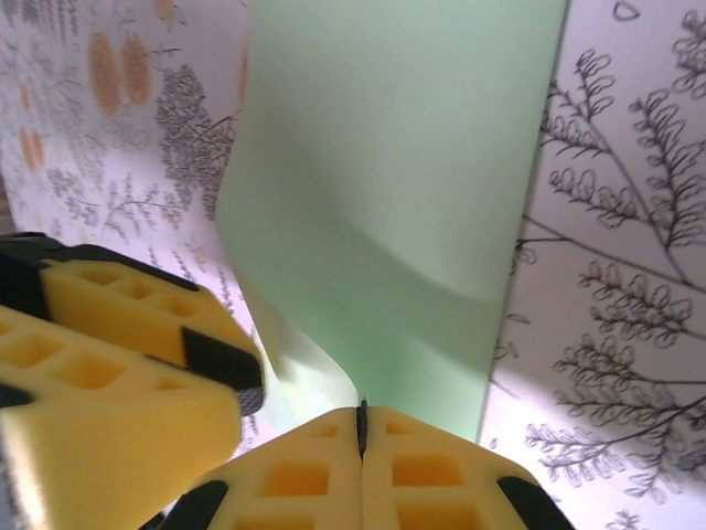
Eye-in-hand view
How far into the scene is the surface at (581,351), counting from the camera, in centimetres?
Somewhere near 8.9 cm.
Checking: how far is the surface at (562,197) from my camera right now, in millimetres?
Close to 84 mm.
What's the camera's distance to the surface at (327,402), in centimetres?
The surface at (327,402) sits about 15.1 cm away.
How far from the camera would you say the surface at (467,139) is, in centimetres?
I'd say 9.5 cm.
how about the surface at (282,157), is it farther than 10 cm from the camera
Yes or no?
yes
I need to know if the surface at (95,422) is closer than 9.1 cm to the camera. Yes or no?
yes
